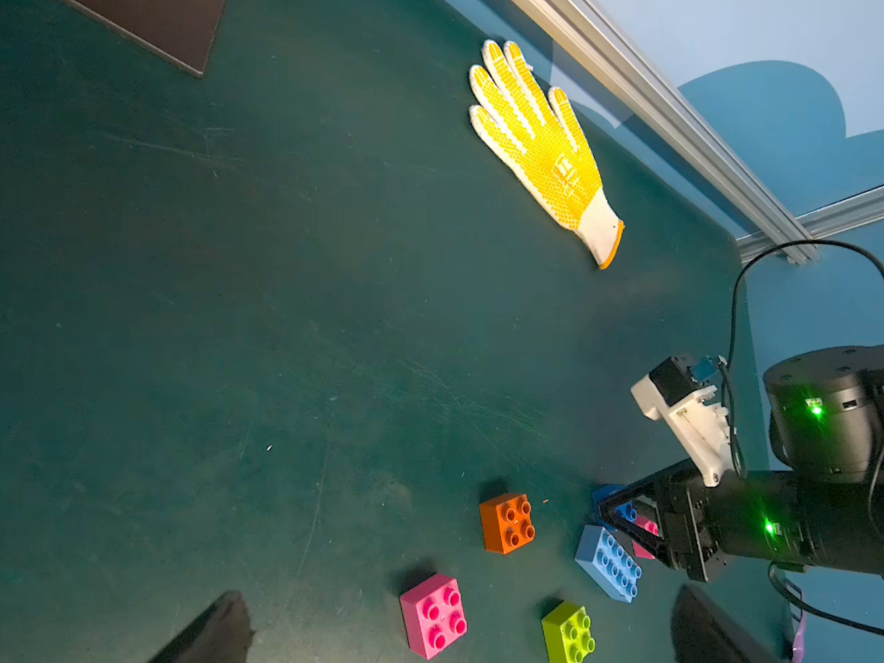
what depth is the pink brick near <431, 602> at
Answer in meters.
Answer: The pink brick near <431, 602> sits about 0.258 m away.
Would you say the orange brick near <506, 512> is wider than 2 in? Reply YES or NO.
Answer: NO
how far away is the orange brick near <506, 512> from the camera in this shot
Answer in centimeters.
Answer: About 30.6 cm from the camera.
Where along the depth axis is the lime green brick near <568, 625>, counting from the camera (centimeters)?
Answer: Its depth is about 33.1 cm.
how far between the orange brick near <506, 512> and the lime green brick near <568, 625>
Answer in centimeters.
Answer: Close to 10.4 cm.
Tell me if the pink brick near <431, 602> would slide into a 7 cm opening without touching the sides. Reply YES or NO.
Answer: YES
